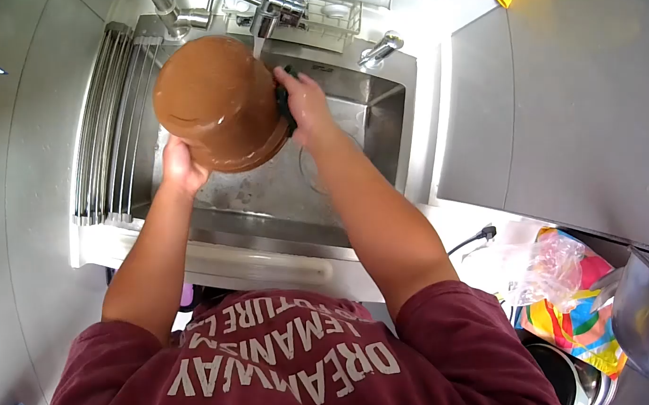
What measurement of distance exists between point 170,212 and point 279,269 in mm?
249

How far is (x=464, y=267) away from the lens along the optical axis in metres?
0.625

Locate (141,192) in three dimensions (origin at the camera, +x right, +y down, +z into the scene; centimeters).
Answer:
(-41.4, -2.4, 57.0)

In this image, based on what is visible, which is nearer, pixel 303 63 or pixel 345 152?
pixel 345 152

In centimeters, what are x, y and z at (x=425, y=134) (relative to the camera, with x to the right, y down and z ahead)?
(21.0, -13.8, 56.3)

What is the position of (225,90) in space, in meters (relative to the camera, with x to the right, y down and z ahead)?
(-0.103, -0.121, 0.283)

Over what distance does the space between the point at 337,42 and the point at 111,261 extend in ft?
1.950

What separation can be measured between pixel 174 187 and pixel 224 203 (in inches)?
13.47

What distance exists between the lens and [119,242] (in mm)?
432

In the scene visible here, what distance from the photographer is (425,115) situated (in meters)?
0.562

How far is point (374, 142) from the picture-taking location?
71.4 centimetres

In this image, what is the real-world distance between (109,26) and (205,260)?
477 mm

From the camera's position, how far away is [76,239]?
1.272ft

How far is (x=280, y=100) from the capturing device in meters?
0.358

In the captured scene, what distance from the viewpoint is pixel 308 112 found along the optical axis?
366mm

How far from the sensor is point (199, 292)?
624mm

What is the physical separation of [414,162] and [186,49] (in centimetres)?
45.6

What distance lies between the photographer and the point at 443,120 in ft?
1.736

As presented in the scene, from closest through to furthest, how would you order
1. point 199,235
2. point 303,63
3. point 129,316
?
point 129,316, point 199,235, point 303,63

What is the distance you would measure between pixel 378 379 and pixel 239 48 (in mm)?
348

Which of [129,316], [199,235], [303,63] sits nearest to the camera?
[129,316]
